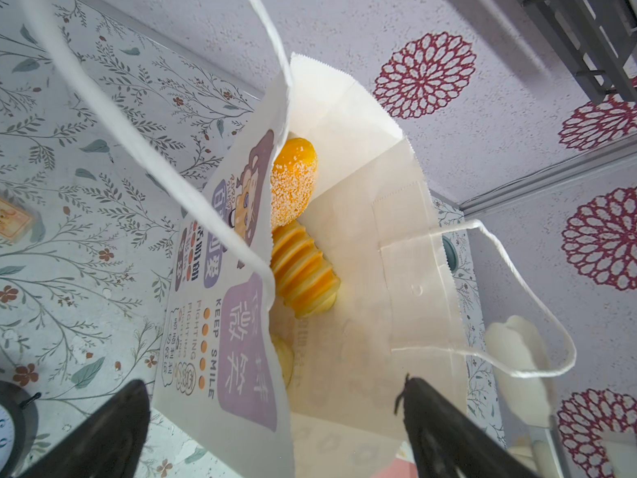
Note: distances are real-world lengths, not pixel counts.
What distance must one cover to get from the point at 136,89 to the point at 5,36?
5.81 inches

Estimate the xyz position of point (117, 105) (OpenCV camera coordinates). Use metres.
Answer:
(-0.279, -0.175, 0.344)

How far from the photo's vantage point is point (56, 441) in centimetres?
22.6

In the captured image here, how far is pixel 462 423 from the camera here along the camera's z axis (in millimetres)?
75

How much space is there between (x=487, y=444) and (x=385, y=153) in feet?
0.645

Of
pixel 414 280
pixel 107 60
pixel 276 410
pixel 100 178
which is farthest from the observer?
pixel 107 60

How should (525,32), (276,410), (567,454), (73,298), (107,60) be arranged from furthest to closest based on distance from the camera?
(567,454)
(525,32)
(107,60)
(73,298)
(276,410)

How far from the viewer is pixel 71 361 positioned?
247 millimetres

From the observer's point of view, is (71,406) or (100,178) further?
(100,178)

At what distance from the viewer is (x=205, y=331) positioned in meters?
0.199

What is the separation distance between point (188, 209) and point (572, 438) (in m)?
0.885

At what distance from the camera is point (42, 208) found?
263mm

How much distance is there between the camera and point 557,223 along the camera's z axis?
0.766 meters

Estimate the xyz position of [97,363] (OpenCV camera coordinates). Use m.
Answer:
(-0.234, 0.124, 0.259)

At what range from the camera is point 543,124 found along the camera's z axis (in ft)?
2.143

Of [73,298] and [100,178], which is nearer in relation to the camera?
[73,298]

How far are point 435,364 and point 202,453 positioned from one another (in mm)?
280

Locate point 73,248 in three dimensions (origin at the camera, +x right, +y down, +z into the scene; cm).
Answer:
(-27.5, 1.1, 27.1)

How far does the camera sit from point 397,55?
0.506m

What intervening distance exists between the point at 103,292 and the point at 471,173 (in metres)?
0.856

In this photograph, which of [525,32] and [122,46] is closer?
[122,46]

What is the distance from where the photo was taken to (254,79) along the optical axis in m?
0.521

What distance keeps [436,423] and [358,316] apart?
0.173 m
